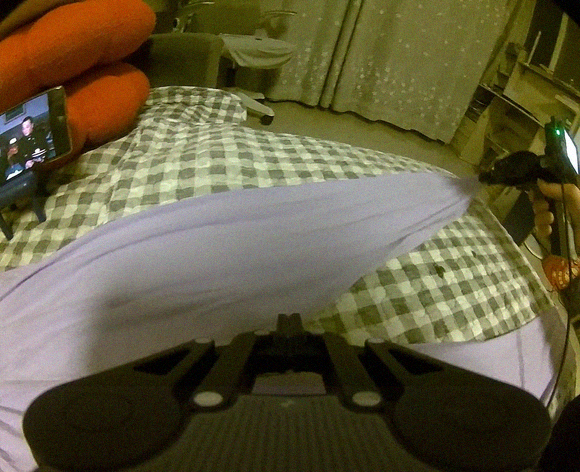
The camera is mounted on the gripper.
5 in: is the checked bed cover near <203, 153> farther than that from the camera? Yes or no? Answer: yes
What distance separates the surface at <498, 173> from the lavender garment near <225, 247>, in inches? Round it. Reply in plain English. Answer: I get 15 in.
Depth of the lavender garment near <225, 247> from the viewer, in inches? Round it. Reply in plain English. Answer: I'd say 8 in.
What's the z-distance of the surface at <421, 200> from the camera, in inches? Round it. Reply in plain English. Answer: Around 13 in.
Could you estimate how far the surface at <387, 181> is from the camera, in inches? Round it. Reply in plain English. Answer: Maybe 13 in.
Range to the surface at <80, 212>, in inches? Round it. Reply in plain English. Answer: Depth: 9 in.
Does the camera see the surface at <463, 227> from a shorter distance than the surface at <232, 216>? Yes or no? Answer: no
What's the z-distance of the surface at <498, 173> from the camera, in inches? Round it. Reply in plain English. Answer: Maybe 12 in.
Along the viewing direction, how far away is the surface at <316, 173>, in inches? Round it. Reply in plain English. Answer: I'd estimate 13 in.
